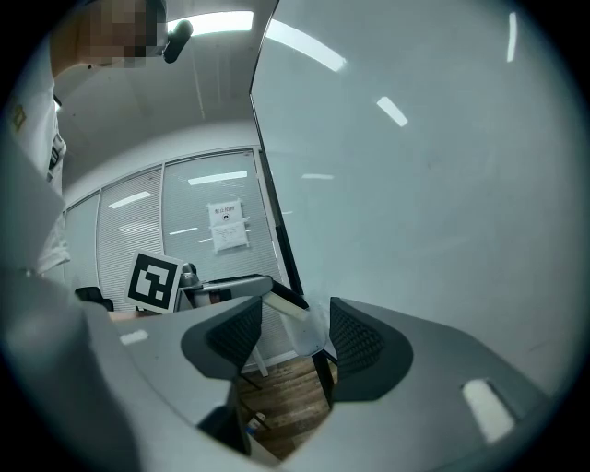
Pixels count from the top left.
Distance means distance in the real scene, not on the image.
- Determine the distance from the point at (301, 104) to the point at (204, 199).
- Somewhere around 138.6 cm.
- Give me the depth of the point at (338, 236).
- Estimated at 17.0 cm.
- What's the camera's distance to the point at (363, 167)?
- Around 11.6 cm.
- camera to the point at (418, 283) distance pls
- Around 8.8 cm.
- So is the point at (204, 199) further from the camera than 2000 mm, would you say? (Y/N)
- N
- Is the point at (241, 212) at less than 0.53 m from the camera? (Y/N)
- N
